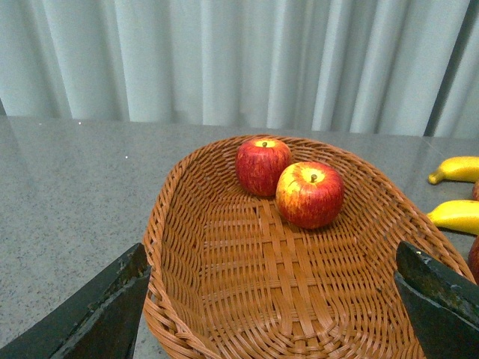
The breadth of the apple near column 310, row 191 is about 67 millimetres.
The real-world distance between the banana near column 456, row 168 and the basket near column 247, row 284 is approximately 394 millimetres.
